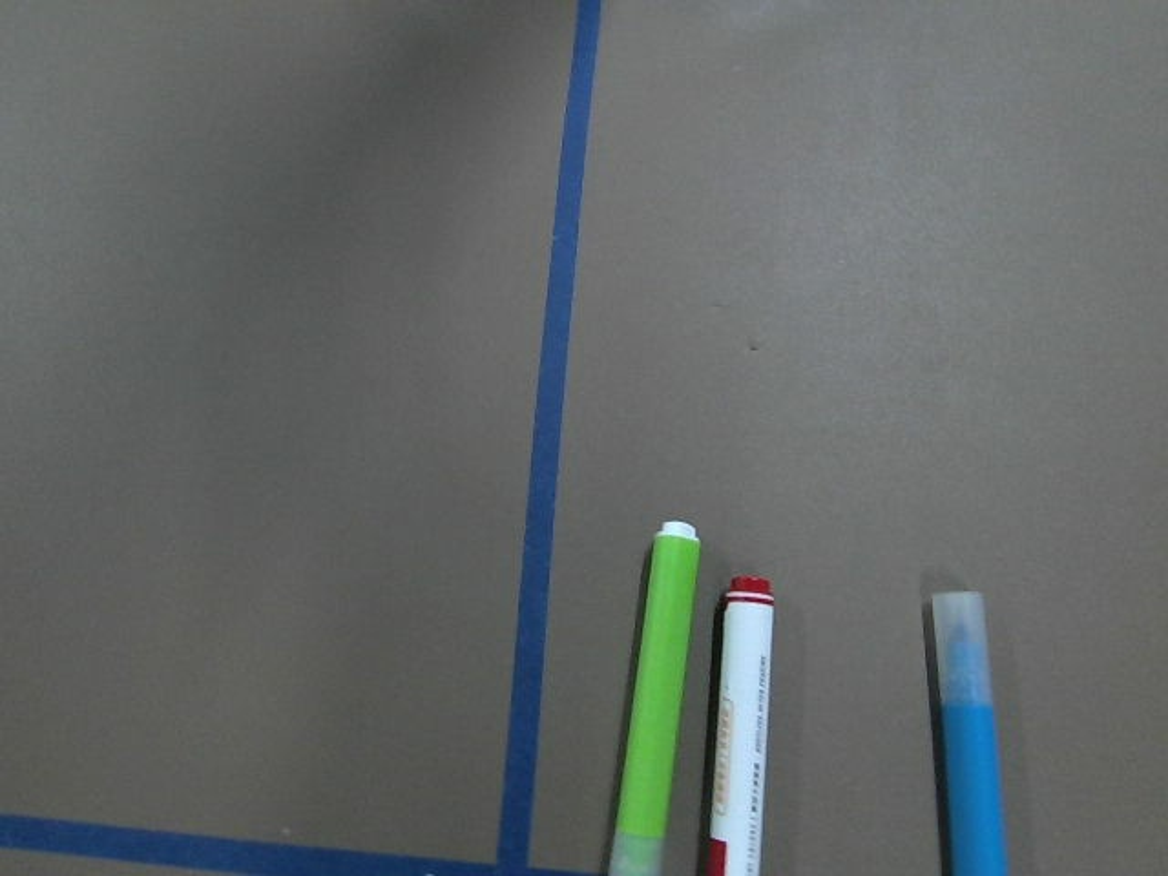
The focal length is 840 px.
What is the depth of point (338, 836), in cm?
27.0
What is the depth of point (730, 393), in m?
0.310
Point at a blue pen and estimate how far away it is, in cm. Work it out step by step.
Pixel: (959, 612)
Edge pixels: (943, 736), (994, 732)
Size in the image = sqrt((994 - 943)^2 + (736 - 732)^2) = 51 px
Real size ≈ 1.5 cm
Distance = focal length * real size / size in the image = 840 * 1.5 / 51 = 24.7 cm
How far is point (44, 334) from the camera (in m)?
0.332
